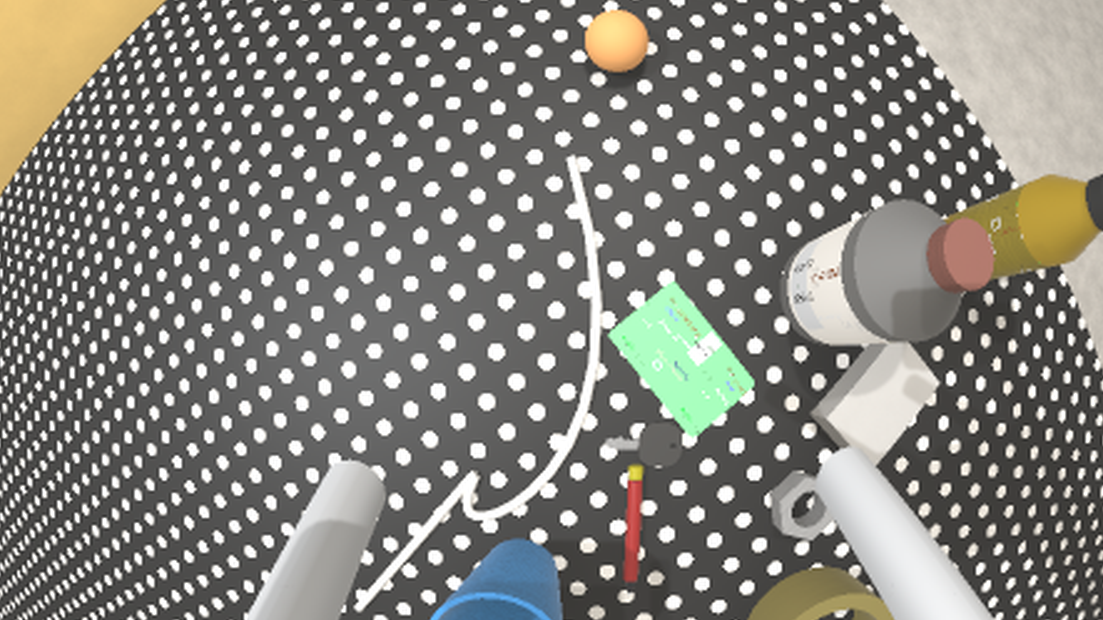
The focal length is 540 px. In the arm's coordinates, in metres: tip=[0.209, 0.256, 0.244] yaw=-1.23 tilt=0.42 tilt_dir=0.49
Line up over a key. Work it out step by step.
Key: at (653, 444)
Where the gripper would land: (594, 389)
Offset right in the picture ≈ 0.036 m
Offset up in the picture ≈ -0.035 m
Picture right, in the arm's axes = (cos(yaw), sin(yaw)) = (cos(-1.23), sin(-1.23)) = (0.334, -0.942)
Picture up, in the arm's axes = (-sin(yaw), cos(yaw)) = (0.942, 0.334)
Move = offset right × picture right + offset up × picture up = 0.036 × (0.334, -0.942) + (-0.035) × (0.942, 0.334) = (-0.021, -0.046) m
New position = tip + move = (0.209, 0.256) + (-0.021, -0.046) = (0.188, 0.210) m
Length of the move = √((-0.021)² + (-0.046)²) = 0.051 m
Lined up before the move (within 0.02 m)? 0.051 ≥ 0.02, so no
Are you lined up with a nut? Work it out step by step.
Nut: at (805, 521)
Where the gripper would land: (594, 389)
Offset right in the picture ≈ 0.138 m
Offset up in the picture ≈ -0.092 m
Picture right, in the arm's axes = (cos(yaw), sin(yaw)) = (cos(-1.23), sin(-1.23)) = (0.334, -0.942)
Picture up, in the arm's axes = (-sin(yaw), cos(yaw)) = (0.942, 0.334)
Move = offset right × picture right + offset up × picture up = 0.138 × (0.334, -0.942) + (-0.092) × (0.942, 0.334) = (-0.041, -0.161) m
New position = tip + move = (0.209, 0.256) + (-0.041, -0.161) = (0.168, 0.095) m
Length of the move = √((-0.041)² + (-0.161)²) = 0.166 m
Lined up (within 0.02 m)? 0.166 ≥ 0.02, so no
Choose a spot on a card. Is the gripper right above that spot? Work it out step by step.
Card: at (683, 359)
Where the gripper would land: (594, 389)
Offset right in the picture ≈ 0.056 m
Offset up in the picture ≈ 0.017 m
Picture right, in the arm's axes = (cos(yaw), sin(yaw)) = (cos(-1.23), sin(-1.23)) = (0.334, -0.942)
Picture up, in the arm's axes = (-sin(yaw), cos(yaw)) = (0.942, 0.334)
Move = offset right × picture right + offset up × picture up = 0.056 × (0.334, -0.942) + 0.017 × (0.942, 0.334) = (0.035, -0.047) m
New position = tip + move = (0.209, 0.256) + (0.035, -0.047) = (0.244, 0.209) m
Length of the move = √(0.035² + (-0.047)²) = 0.059 m
Lined up (within 0.02 m)? 0.059 ≥ 0.02, so no
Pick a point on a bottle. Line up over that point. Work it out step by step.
Bottle: at (885, 277)
Where the gripper would land: (594, 389)
Offset right in the picture ≈ 0.132 m
Offset up in the picture ≈ 0.052 m
Picture right, in the arm's axes = (cos(yaw), sin(yaw)) = (cos(-1.23), sin(-1.23)) = (0.334, -0.942)
Picture up, in the arm's axes = (-sin(yaw), cos(yaw)) = (0.942, 0.334)
Move = offset right × picture right + offset up × picture up = 0.132 × (0.334, -0.942) + 0.052 × (0.942, 0.334) = (0.093, -0.107) m
New position = tip + move = (0.209, 0.256) + (0.093, -0.107) = (0.302, 0.149) m
Length of the move = √(0.093² + (-0.107)²) = 0.142 m
Lined up before the move (within 0.02 m)? 0.142 ≥ 0.02, so no
